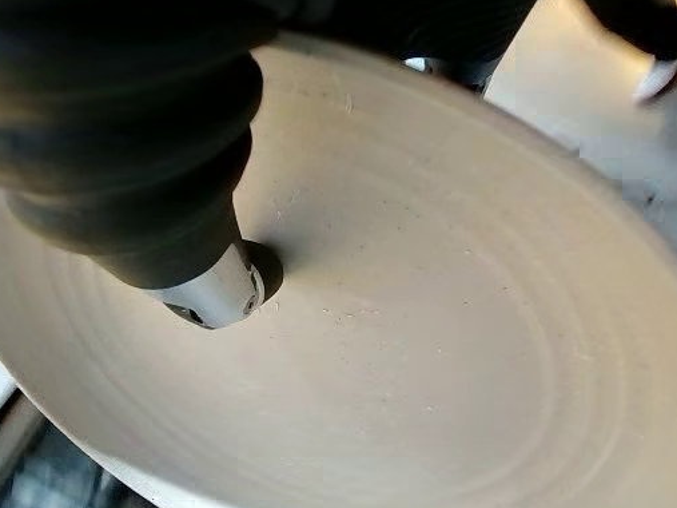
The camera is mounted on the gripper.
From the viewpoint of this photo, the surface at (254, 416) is 0.18 m away.
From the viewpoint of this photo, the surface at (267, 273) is 0.13 m away.
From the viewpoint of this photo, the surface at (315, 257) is 0.12 m away.
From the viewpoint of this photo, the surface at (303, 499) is 0.20 m away.
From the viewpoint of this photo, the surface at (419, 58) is 0.10 m away.
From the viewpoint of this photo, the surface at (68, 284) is 0.15 m away.
